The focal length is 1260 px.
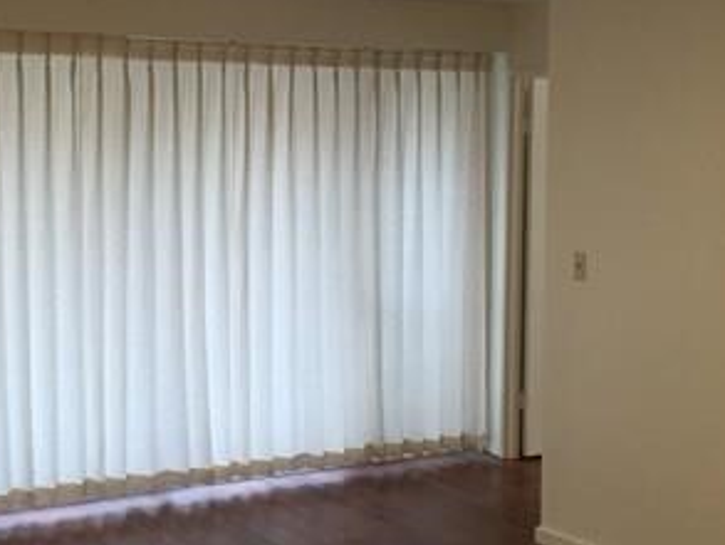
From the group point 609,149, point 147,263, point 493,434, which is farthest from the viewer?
point 493,434

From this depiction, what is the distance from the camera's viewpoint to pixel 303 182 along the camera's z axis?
20.8 ft

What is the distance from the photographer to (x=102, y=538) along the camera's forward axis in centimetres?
535

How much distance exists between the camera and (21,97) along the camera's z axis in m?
5.50

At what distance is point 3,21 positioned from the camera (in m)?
5.35

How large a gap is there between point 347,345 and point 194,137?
53.5 inches

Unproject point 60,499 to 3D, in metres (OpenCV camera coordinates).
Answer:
(-1.40, 1.05, 5.77)

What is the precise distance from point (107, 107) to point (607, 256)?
7.74 feet

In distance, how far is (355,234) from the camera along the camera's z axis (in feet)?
21.3

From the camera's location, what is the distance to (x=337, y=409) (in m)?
6.55

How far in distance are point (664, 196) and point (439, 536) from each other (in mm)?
1774

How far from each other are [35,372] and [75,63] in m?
1.42

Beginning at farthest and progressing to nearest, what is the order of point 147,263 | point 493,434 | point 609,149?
point 493,434 → point 147,263 → point 609,149

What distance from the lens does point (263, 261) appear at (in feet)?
20.4

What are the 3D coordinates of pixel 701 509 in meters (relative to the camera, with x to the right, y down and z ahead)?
(1.22, 0.86, 4.66)

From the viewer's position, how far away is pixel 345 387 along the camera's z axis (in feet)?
21.5

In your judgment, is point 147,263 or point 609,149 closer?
point 609,149

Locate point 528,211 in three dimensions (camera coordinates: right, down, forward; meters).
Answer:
(0.88, -0.33, 6.84)

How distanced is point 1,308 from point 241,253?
3.98ft

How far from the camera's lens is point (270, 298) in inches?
247

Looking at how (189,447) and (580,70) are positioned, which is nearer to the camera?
(580,70)

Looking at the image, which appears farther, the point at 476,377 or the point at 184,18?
the point at 476,377

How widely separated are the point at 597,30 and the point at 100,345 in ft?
8.53
